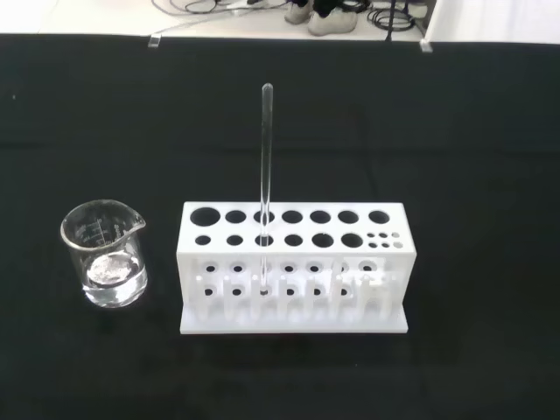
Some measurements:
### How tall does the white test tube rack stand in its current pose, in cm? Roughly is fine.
9 cm

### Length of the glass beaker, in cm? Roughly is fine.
11 cm

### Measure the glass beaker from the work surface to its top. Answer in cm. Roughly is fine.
10 cm

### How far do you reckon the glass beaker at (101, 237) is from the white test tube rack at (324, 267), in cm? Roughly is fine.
23 cm

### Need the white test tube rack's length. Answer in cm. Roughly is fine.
22 cm

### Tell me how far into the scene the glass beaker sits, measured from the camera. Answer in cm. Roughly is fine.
56 cm

